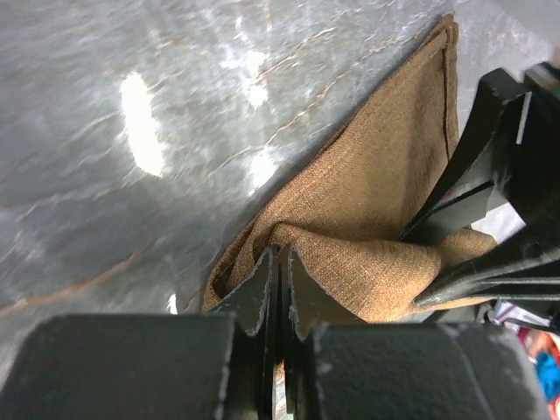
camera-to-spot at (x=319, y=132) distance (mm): 152
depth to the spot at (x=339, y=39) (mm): 141
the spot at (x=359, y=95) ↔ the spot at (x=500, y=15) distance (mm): 147
